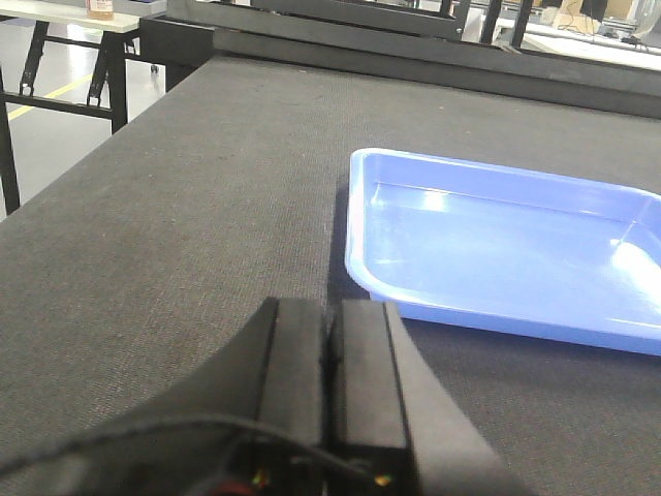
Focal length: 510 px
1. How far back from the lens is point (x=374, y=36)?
It's 967 mm away.
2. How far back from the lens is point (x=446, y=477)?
It's 64 mm away.
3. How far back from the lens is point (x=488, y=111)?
It's 863 mm away.
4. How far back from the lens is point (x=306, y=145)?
It's 614 mm away.
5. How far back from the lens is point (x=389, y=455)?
It's 71 mm away.
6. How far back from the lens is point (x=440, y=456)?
It's 69 mm away.
